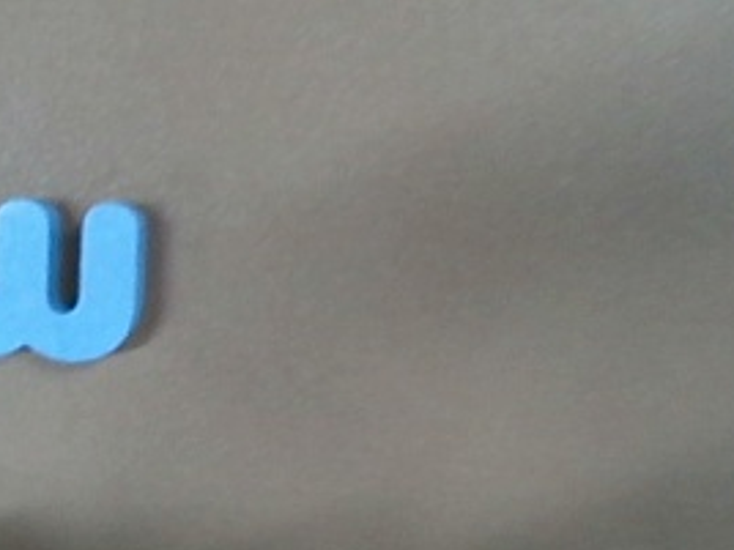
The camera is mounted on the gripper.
Please tell me the depth of the spot at pixel 647,291 as seen from the camera.

Approx. 16.7 centimetres.

Camera distance of the spot at pixel 376,277?

Approx. 16.6 centimetres.

More than 37 centimetres between the camera and the spot at pixel 398,258? True or false?

False.

